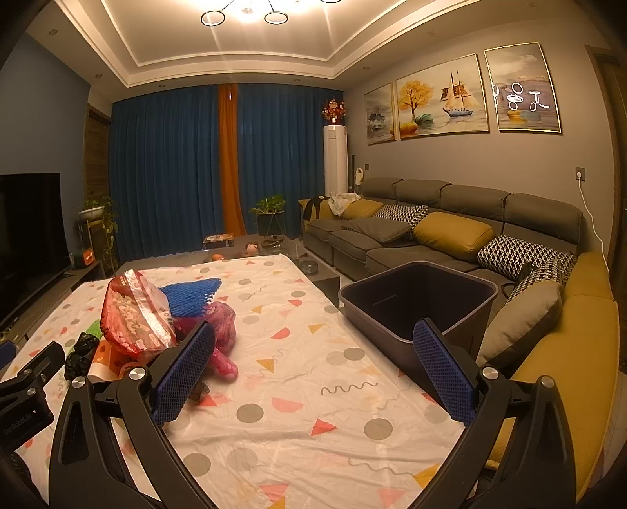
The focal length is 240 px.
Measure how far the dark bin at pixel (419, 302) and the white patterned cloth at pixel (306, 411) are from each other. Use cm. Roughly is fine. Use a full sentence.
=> The straight-line distance between the dark bin at pixel (419, 302) and the white patterned cloth at pixel (306, 411) is 36 cm.
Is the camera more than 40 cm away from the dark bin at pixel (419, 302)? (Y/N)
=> Y
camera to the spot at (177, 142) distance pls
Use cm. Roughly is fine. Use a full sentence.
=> The spot at (177, 142) appears at a camera distance of 270 cm.
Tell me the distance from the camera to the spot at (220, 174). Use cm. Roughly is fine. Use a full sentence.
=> Looking through the camera, the spot at (220, 174) is about 304 cm away.
